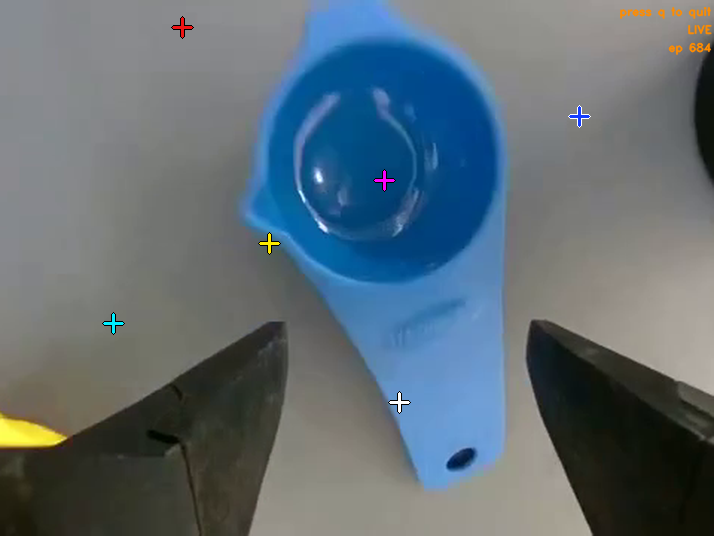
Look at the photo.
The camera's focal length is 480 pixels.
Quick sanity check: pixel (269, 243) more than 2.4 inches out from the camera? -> Yes.
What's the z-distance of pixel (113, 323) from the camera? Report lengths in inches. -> 5.3
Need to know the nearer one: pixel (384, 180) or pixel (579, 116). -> pixel (384, 180)
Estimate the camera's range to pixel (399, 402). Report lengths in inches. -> 5.2
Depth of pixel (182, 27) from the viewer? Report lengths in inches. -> 5.4
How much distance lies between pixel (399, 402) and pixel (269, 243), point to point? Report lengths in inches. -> 2.3
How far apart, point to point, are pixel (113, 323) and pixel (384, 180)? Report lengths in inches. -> 3.3
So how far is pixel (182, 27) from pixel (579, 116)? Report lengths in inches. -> 5.1
